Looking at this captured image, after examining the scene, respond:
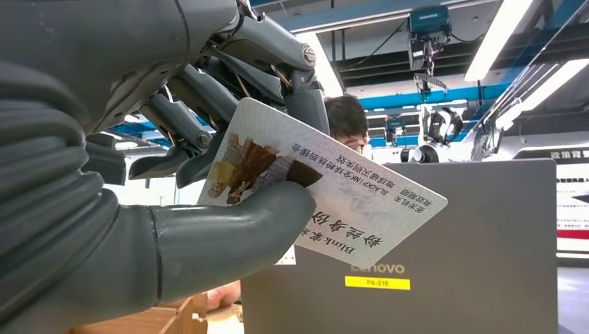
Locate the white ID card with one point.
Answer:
(327, 188)

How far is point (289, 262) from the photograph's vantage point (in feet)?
1.228

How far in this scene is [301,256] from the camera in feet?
1.214
